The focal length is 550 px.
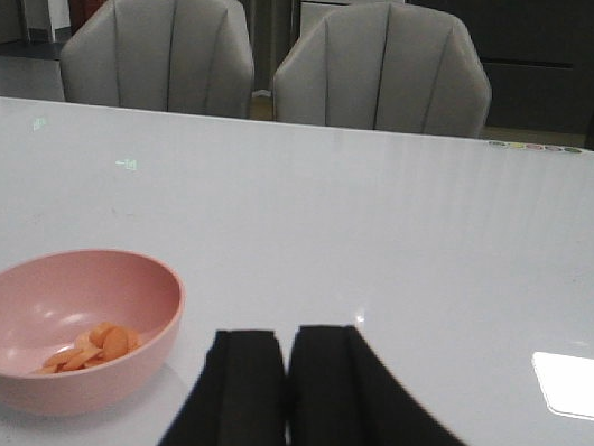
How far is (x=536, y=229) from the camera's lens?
60.6 cm

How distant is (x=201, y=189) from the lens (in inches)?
25.33

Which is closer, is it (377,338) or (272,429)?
(272,429)

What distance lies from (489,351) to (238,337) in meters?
0.344

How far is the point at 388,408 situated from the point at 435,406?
29.4 cm

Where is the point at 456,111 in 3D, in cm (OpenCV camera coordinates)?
(34.4, -24.1, 121.2)

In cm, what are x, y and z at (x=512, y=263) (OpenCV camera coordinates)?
(20.4, 3.9, 53.4)

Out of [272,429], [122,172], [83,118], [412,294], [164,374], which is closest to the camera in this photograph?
[272,429]

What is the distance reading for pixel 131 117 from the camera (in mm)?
890

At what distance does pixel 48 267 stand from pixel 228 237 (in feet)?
0.644

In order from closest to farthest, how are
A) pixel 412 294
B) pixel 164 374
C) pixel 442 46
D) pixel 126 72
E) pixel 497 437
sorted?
pixel 497 437
pixel 164 374
pixel 412 294
pixel 442 46
pixel 126 72

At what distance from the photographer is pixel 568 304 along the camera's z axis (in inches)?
18.86

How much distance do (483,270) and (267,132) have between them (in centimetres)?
44.1

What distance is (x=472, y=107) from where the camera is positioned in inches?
46.57

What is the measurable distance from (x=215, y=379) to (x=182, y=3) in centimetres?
142.5

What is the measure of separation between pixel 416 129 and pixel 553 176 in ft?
1.844

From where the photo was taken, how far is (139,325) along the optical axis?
0.392 m

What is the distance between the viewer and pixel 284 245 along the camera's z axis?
535mm

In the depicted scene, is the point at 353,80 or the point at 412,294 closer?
the point at 412,294

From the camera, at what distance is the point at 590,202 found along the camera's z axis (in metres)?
0.683

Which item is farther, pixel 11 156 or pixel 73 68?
pixel 73 68

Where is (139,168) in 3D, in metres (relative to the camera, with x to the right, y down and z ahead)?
(-0.200, -0.069, 0.693)

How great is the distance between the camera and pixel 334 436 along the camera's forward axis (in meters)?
0.088
